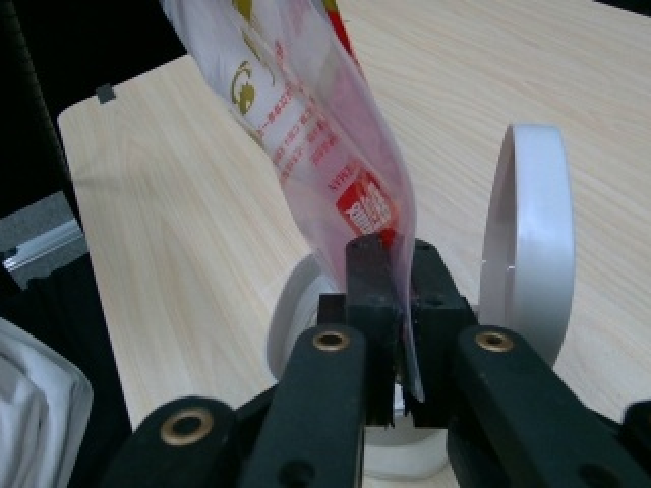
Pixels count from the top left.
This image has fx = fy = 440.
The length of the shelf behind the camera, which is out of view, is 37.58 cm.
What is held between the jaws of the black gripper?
A plastic bag with red and gold printing is held between the jaws.

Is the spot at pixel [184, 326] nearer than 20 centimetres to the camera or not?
No.

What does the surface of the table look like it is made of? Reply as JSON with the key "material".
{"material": "wood or wood-look laminate"}

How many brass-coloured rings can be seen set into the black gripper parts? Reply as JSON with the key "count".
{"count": 3}

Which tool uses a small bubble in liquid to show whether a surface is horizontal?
A spirit level uses a bubble in liquid to show whether a surface is horizontal.

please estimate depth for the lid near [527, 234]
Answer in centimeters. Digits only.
9.0

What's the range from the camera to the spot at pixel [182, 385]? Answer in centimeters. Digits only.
29.2

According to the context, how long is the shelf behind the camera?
The shelf behind the camera is 37.58 cm long.

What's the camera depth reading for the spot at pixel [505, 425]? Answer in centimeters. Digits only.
5.4

